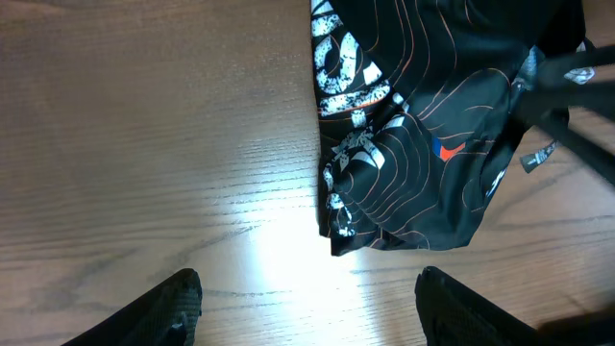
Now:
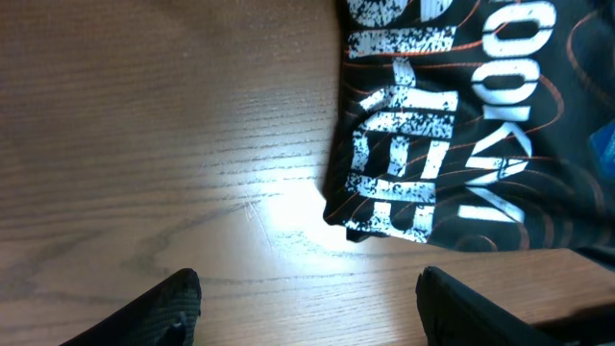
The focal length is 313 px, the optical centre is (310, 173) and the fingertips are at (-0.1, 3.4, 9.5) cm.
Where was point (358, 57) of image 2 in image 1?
[328, 115]
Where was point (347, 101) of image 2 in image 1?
[325, 147]
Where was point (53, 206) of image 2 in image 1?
[99, 229]
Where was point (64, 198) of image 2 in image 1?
[108, 223]
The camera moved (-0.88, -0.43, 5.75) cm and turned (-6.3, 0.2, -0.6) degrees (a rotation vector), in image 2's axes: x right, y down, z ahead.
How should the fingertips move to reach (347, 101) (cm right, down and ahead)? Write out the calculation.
In image 1: (325, 147)
Lens distortion: small
With the camera's turn undone = (325, 147) rotated by (6.3, -0.2, 0.6) degrees = (325, 112)
Shift in x = 325 - 347 = -22 px
Pixels from centre = 325 - 310 = 15 px
Depth = (focal length * move right - pixels from centre * move ahead) / shift = (313 * (-0.88) - 15 * 5.75) / (-22) = (-275.44 - 86.25) / (-22) = -361.69 / (-22) = 16.4 cm
Right of the camera = (x - centre x) * depth / focal length = (347 - 310) * 16.4 / 313 = 1.9 cm
Down from the camera = (y - centre y) * depth / focal length = (101 - 173) * 16.4 / 313 = -3.8 cm
From the fingertips = (right, down, depth) - fingertips = (1.9, -3.8, 16.4) - (-0.1, 3.4, 9.5) = (2.0, -7.2, 6.9) cm
Between the fingers? no
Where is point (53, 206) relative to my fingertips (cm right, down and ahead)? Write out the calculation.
In image 1: (99, 229)
Lens distortion: small
With the camera's turn undone = (99, 229) rotated by (6.3, -0.2, 0.6) degrees = (100, 192)
Shift in x = 100 - 53 = 47 px
Pixels from centre = 100 - 310 = -210 px
Depth = (focal length * move right - pixels from centre * move ahead) / shift = (313 * (-0.88) - (-210) * 5.75) / 47 = (-275.44 - (-1207.5)) / 47 = 932.06 / 47 = 19.8 cm
Right of the camera: about -16.5 cm
Down from the camera: about 2.1 cm
From the fingertips = (right, down, depth) - fingertips = (-16.5, 2.1, 19.8) - (-0.1, 3.4, 9.5) = (-16.4, -1.3, 10.3) cm
Between the fingers? no
